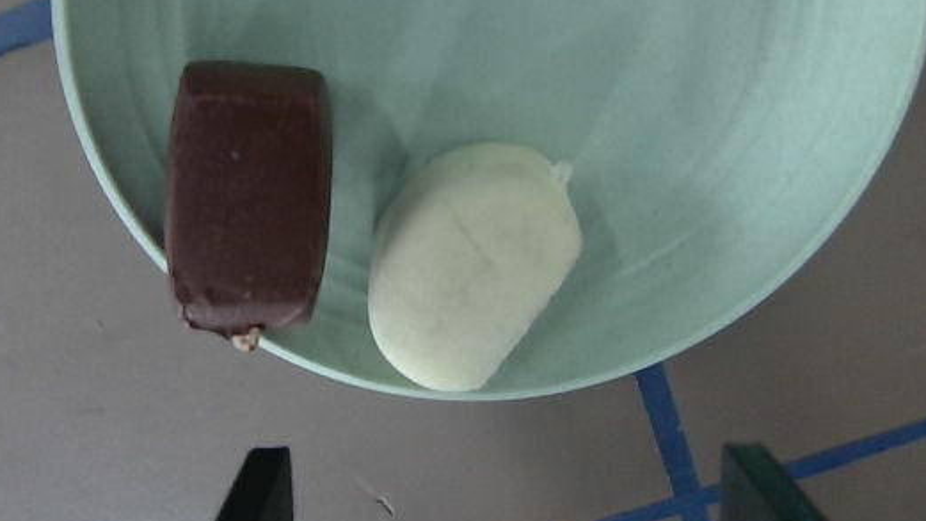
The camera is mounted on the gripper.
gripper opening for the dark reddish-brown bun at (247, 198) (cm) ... 4
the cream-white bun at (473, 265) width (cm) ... 5
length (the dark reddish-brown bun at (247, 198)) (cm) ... 6
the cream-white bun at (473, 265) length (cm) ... 7
